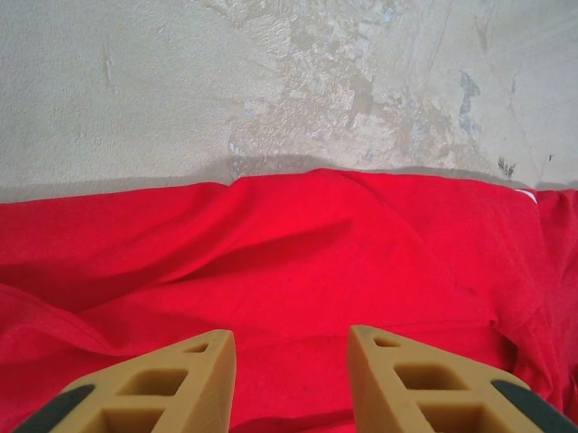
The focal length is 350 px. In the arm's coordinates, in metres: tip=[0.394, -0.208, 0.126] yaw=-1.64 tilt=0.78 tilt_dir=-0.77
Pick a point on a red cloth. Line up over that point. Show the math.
Red cloth: pixel (289, 253)
Spot straight below the gripper: (190, 303)
Gap right in the image ~ 0.057 m
Gap up in the image ~ 0.024 m
Image right, in the arm's axes = (cos(yaw), sin(yaw)) = (cos(-1.64), sin(-1.64)) = (-0.069, -0.998)
Image up, in the arm's axes = (-sin(yaw), cos(yaw)) = (0.998, -0.069)
Move = gap right * image right + gap up * image up = 0.057 * (-0.069, -0.998) + 0.024 * (0.998, -0.069) = (0.020, -0.059) m
Target = tip + move = (0.394, -0.208) + (0.020, -0.059) = (0.414, -0.267) m
Distance to move = sqrt(0.020**2 + (-0.059)**2) = 0.062 m
Lined up to begin with (within 0.02 m)? 0.062 >= 0.02, so no
